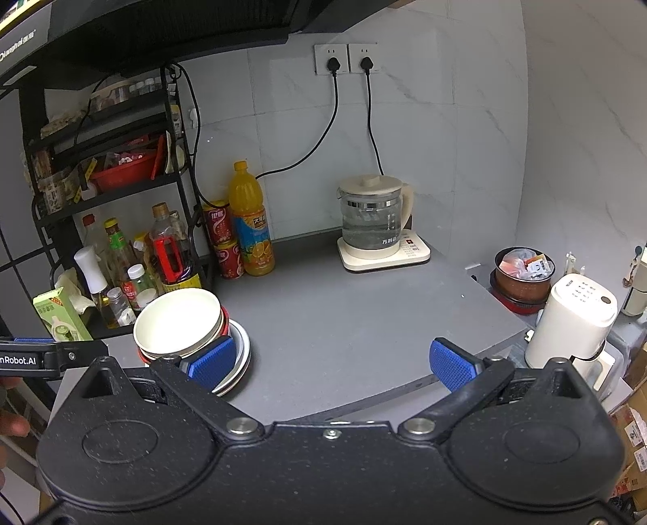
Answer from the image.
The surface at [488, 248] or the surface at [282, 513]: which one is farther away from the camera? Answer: the surface at [488, 248]
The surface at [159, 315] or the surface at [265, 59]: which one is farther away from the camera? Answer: the surface at [265, 59]
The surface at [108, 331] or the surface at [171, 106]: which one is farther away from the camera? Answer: the surface at [108, 331]
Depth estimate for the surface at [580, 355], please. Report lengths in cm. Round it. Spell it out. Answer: fifty-one centimetres
